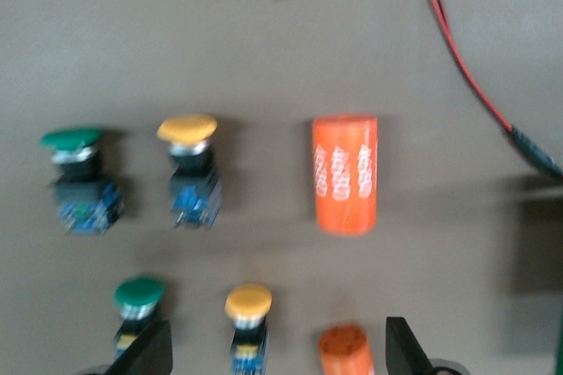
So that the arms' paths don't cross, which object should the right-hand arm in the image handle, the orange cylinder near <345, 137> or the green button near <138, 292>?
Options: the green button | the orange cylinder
the orange cylinder
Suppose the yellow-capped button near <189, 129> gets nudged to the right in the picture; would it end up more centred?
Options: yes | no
yes
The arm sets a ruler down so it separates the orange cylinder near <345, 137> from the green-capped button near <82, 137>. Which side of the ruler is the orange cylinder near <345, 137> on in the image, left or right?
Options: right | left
right
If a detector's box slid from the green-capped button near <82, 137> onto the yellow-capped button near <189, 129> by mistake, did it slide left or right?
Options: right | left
right
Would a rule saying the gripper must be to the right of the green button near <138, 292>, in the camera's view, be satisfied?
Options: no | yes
yes
